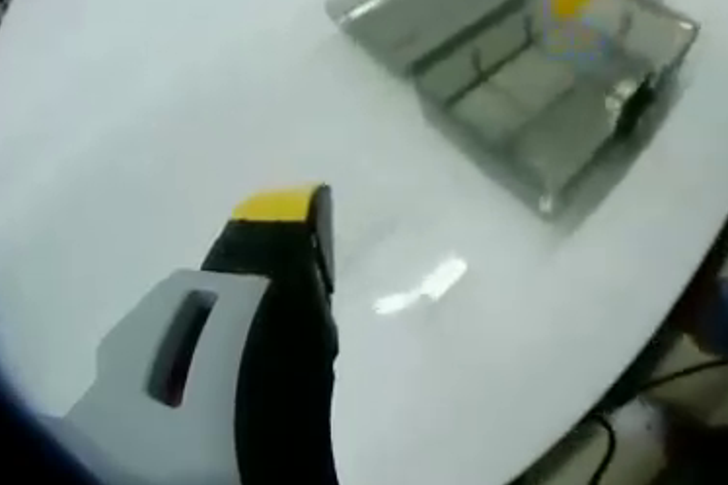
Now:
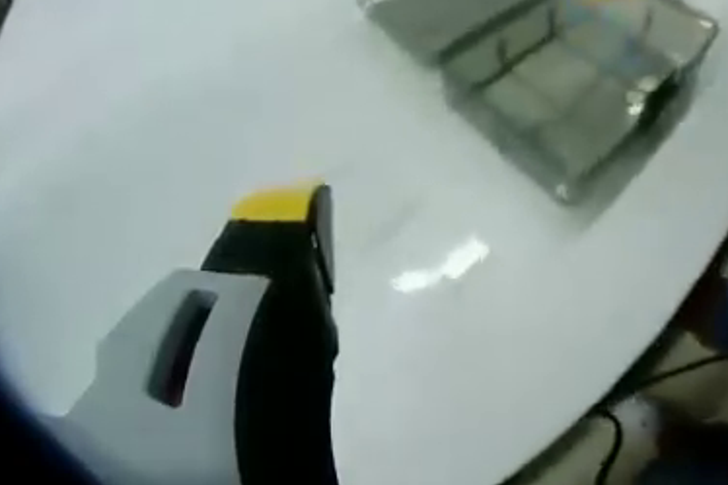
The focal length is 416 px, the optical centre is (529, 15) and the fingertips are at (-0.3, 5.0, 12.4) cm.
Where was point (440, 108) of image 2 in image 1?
[417, 121]
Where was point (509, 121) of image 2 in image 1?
[479, 135]
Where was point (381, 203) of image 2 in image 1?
[359, 221]
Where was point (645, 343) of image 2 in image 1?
[634, 353]
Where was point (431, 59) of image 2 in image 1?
[405, 71]
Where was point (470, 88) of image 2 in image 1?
[445, 101]
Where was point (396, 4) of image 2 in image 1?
[372, 18]
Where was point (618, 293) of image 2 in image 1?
[603, 304]
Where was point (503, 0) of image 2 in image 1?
[476, 9]
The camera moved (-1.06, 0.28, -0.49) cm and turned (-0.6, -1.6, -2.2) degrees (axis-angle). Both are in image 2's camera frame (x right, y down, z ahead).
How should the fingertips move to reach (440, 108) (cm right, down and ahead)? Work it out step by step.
Same point in image 1: (417, 121)
Lens distortion: too large to triangulate
Estimated depth ≈ 27.1 cm
Right of the camera ≈ -6.0 cm
Down from the camera ≈ 6.3 cm
Offset = (right, down, depth) − fingertips = (-6.0, 6.3, 27.1) − (-0.3, 5.0, 12.4) = (-5.7, 1.3, 14.7) cm
Between the fingers? no
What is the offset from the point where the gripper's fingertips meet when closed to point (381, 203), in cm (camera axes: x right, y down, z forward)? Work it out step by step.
Same point in image 1: (359, 221)
Lens distortion: too large to triangulate
Estimated depth ≈ 21.4 cm
Right of the camera ≈ -8.6 cm
Down from the camera ≈ 11.0 cm
Offset = (right, down, depth) − fingertips = (-8.6, 11.0, 21.4) − (-0.3, 5.0, 12.4) = (-8.3, 6.0, 9.0) cm
Between the fingers? no
